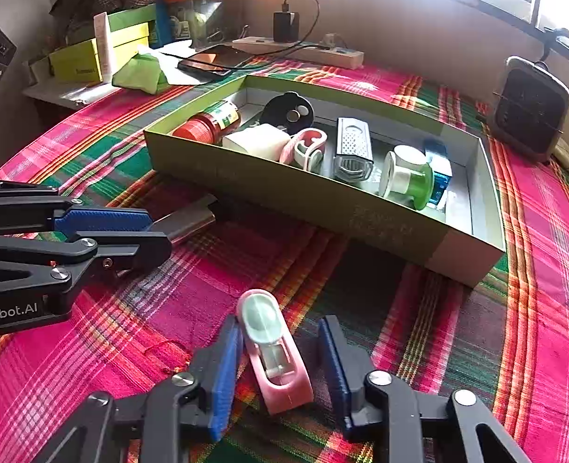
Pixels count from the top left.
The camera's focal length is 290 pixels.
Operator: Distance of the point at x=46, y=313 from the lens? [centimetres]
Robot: 7.0 centimetres.
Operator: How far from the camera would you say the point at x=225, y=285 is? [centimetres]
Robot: 14.0 centimetres.
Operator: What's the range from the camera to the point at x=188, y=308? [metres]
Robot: 0.130 metres.
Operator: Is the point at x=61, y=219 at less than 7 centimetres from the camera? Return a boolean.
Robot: False
